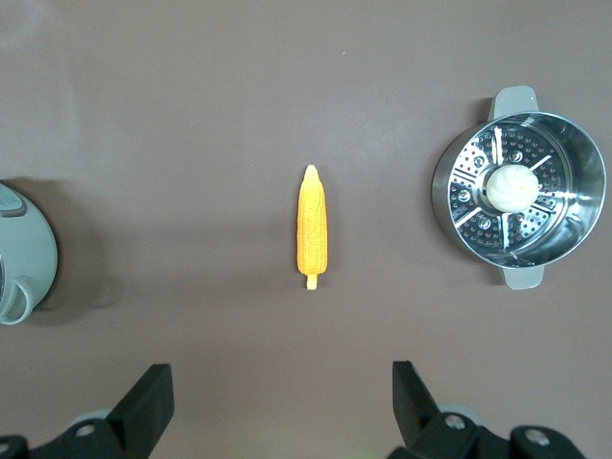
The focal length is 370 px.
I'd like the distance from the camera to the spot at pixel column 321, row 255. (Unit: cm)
approximately 61.0 cm
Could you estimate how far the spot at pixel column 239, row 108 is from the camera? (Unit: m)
approximately 0.618 m
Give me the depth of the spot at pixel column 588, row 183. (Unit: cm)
approximately 57.2 cm
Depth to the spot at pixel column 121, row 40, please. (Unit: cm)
approximately 60.8 cm
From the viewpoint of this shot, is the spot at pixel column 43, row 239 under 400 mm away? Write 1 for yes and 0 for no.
0
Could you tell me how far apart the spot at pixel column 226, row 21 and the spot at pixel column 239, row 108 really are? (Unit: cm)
approximately 13.7 cm
